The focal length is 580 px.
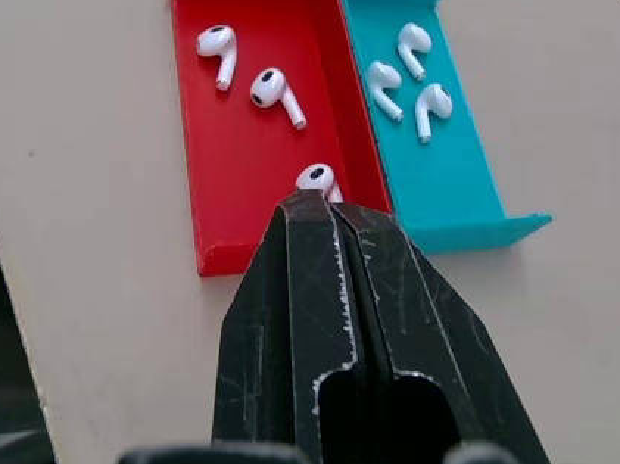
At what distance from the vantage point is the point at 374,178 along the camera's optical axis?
0.24m

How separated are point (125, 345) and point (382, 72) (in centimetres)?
17.1

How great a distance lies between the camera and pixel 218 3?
281 mm

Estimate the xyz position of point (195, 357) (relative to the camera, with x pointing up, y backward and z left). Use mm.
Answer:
(-47, -222, 43)

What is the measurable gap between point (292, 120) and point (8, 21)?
0.14 meters

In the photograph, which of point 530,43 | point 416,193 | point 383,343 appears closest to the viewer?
point 383,343

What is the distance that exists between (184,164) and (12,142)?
0.232 feet

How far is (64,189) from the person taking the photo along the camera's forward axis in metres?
0.23

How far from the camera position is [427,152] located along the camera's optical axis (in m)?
0.28

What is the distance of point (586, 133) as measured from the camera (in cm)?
31.8

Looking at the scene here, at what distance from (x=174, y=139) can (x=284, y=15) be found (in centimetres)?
9.3

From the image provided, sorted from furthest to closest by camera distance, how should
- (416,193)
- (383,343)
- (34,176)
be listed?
(416,193)
(34,176)
(383,343)

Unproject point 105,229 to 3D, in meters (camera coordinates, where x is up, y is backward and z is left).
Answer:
(0.001, -0.230, 0.082)

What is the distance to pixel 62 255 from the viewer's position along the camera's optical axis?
221 mm

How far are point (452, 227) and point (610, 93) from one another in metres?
0.17

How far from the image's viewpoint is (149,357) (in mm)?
217

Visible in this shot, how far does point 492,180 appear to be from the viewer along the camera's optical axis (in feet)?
0.94

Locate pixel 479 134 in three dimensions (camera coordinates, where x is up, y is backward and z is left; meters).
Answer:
(0.050, -0.297, -0.086)

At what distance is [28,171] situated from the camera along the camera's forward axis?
0.753ft

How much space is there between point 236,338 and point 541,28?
341 mm

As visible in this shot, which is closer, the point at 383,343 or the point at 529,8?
the point at 383,343

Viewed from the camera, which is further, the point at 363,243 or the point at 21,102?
the point at 21,102

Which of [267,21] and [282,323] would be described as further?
[267,21]
